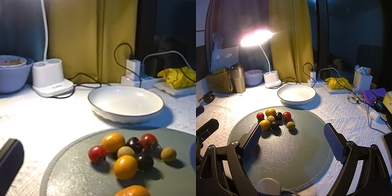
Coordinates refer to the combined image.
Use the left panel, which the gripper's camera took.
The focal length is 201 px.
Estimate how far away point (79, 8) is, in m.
0.518
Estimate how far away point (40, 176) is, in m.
0.245
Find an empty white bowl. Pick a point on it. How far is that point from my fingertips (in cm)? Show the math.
Where the fingertips would meet: at (105, 138), depth: about 13.1 cm
Empty white bowl: at (125, 103), depth: about 49.1 cm
Forward = object depth - fingertip depth = 49.1 - 13.1 = 36.0 cm
Right of the fingertips: about 5.1 cm
Down from the fingertips: about 0.9 cm
Straight-line distance = sqrt(forward^2 + right^2 + down^2) = sqrt(36.0^2 + 5.1^2 + 0.9^2) = 36.4 cm
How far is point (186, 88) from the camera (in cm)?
57.2
